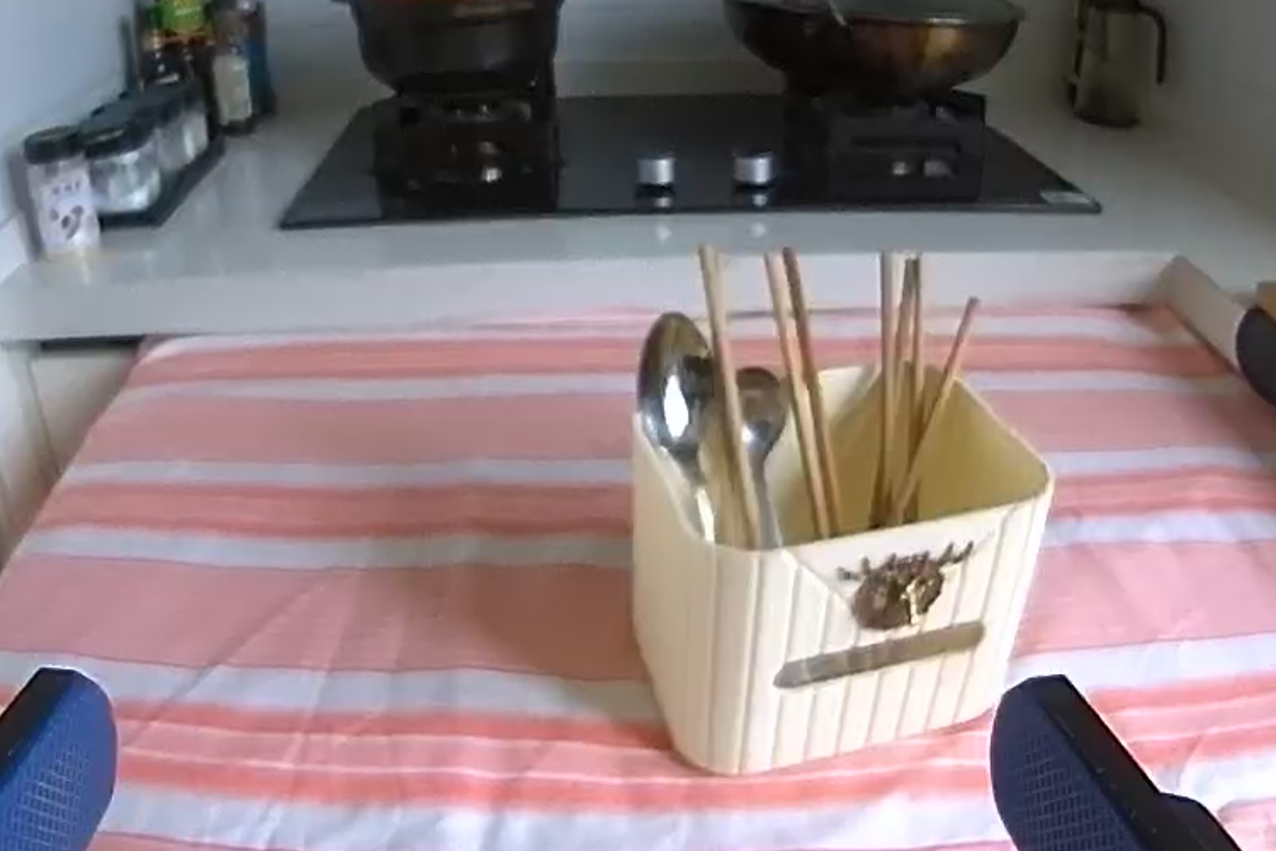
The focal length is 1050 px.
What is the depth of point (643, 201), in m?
0.913
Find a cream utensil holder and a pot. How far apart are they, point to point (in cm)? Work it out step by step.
Cream utensil holder: pixel (814, 649), depth ≈ 39.9 cm
Pot: pixel (466, 21), depth ≈ 95.0 cm
Difference across the image ≈ 48.3 cm
Depth difference = 95.0 - 39.9 = 55.1 cm
Straight-line distance = sqrt(difference across the image^2 + depth difference^2) = sqrt(48.3^2 + 55.1^2) = 73.3 cm
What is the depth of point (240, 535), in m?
0.594
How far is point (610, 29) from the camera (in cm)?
128.3
